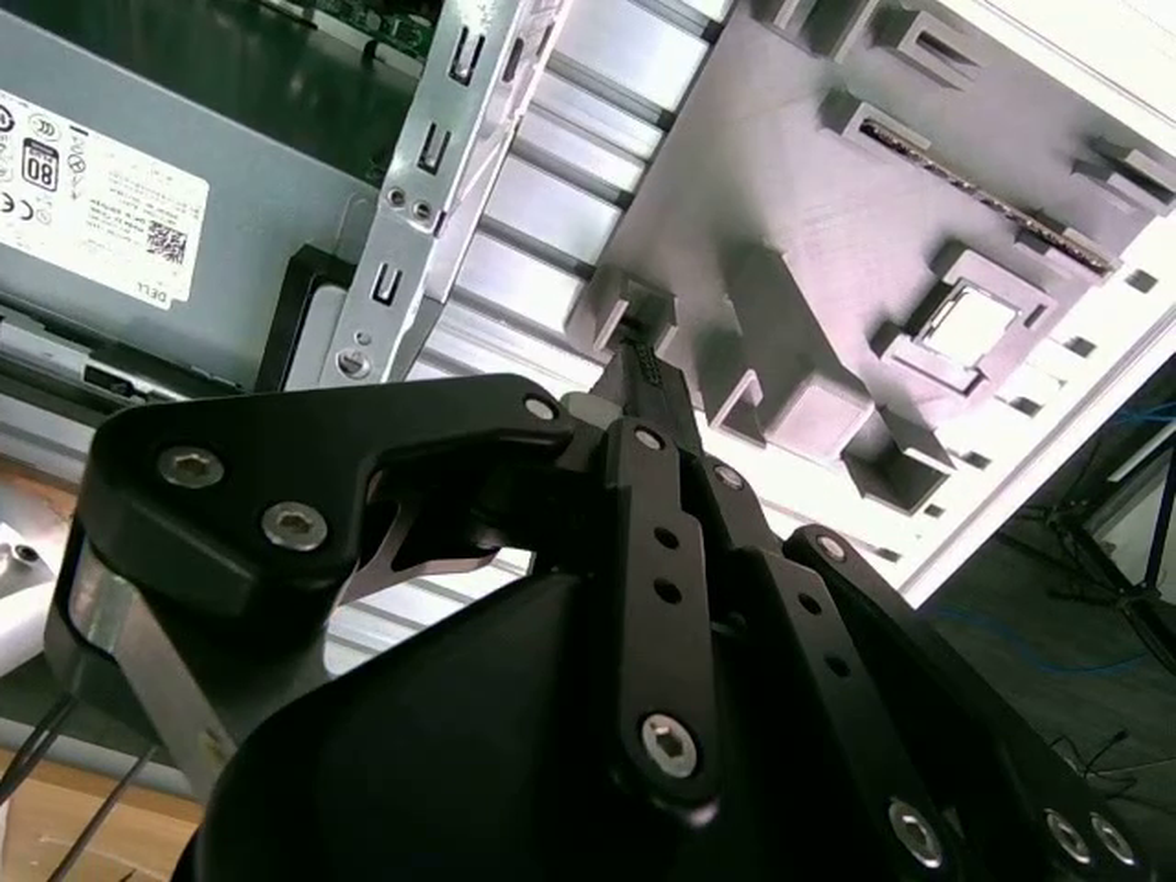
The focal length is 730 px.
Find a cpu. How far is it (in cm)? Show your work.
Position in the image: (969, 326)
Endpoints: (949, 356), (985, 294)
Size in the image = sqrt((985 - 949)^2 + (356 - 294)^2) = 72 px
Actual size: about 3.3 cm
Depth = focal length * actual size / size in the image = 730 * 3.3 / 72 = 33.5 cm
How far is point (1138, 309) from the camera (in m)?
0.366
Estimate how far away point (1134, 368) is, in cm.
38.2
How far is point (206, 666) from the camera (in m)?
0.071
